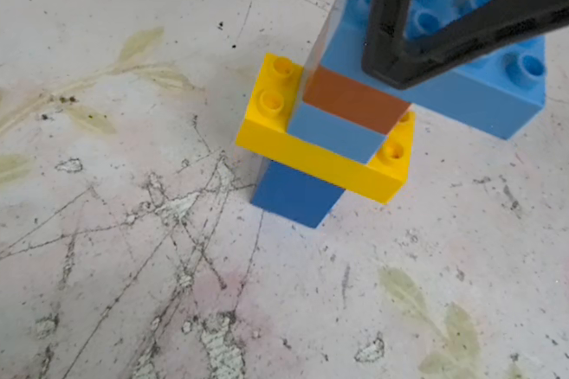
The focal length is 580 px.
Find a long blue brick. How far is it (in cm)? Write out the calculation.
Location: (290, 195)
Edge pixels: (259, 181), (331, 209)
Apparent size = √((331 - 259)² + (209 - 181)²) = 77 px
Actual size ≈ 3.2 cm
Depth = focal length × actual size / apparent size = 580 × 3.2 / 77 = 24.1 cm
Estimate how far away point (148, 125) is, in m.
0.27
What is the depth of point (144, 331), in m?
0.23
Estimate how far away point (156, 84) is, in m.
0.28
